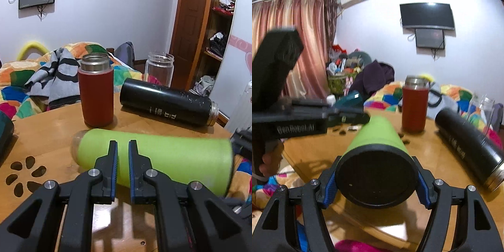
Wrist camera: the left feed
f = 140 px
Give me the width of the black flask located at (167,102), please. (Unit: centimetres) Digits only.
6.1
The red flask located at (96,95) or the black flask located at (167,102): which one is nearer the camera?
red flask
